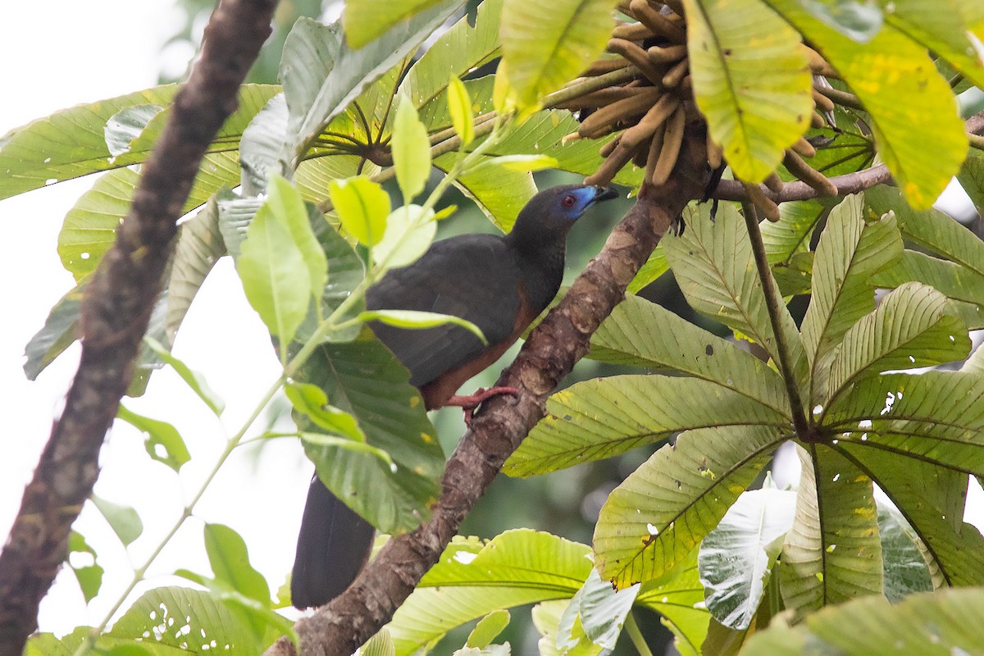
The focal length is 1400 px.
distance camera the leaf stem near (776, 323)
Roughly 1.28 m.
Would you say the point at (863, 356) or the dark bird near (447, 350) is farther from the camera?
The dark bird near (447, 350).
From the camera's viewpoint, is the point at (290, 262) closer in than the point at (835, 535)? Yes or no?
Yes.
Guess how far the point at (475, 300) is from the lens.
Roughly 1.60 m.
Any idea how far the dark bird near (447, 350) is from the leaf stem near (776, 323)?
Roughly 0.41 m.
